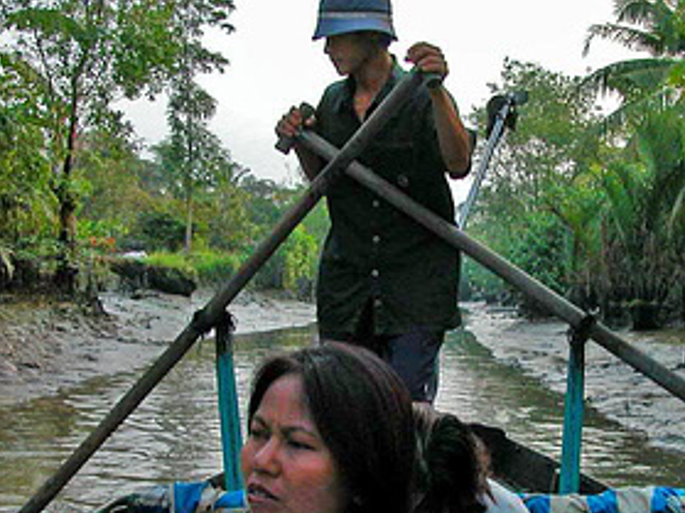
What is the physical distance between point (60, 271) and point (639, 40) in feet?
47.2

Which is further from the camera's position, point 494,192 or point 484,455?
point 494,192

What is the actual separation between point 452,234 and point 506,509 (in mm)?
1406

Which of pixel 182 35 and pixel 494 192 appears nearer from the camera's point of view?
pixel 182 35

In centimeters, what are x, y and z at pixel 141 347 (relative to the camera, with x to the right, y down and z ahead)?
(-325, 149, 1695)

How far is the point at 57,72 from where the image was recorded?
19.9 m

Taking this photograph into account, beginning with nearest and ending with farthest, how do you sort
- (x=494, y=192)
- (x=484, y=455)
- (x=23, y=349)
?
1. (x=484, y=455)
2. (x=23, y=349)
3. (x=494, y=192)

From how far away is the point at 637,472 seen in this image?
22.8ft

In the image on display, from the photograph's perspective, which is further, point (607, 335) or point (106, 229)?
point (106, 229)

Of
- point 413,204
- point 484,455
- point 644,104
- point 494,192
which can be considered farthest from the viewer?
point 494,192

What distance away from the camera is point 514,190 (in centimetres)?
4663

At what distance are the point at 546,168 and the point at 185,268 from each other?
17609 mm

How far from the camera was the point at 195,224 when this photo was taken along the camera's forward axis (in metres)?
35.6

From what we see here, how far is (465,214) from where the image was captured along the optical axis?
430cm

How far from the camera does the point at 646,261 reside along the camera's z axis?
22.1 metres

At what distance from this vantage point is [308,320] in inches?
1271

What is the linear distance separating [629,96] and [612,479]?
1939cm

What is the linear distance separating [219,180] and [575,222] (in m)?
13.0

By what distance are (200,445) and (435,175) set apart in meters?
5.17

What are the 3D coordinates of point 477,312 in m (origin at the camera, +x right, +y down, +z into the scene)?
(6.44, 2.71, 49.14)

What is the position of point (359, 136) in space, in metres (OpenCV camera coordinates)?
(0.06, -0.38, 3.39)

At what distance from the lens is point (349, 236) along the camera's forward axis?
3.56 m

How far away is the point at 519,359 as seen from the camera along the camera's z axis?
59.3 ft
